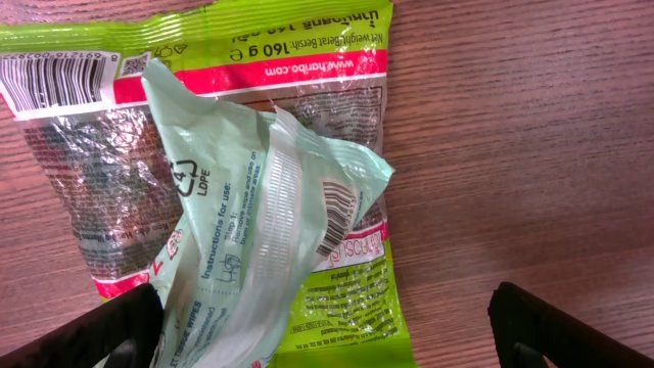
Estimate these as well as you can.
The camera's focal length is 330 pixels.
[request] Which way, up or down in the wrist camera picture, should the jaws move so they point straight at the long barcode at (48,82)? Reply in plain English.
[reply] To aim directly at the long barcode at (48,82), the end effector must shift, in its own camera frame, up.
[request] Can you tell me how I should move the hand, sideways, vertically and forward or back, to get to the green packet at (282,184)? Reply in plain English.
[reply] My fingers reach the green packet at (282,184) once I move 13 millimetres to the left, 29 millimetres up and 18 millimetres forward.
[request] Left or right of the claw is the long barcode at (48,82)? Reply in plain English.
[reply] Relative to the end effector, the long barcode at (48,82) falls on the left.
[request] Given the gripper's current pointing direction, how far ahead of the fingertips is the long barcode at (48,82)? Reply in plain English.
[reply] Ignoring sideways offset, the long barcode at (48,82) is ahead of the fingertips along the gripper's axis by 42 millimetres.
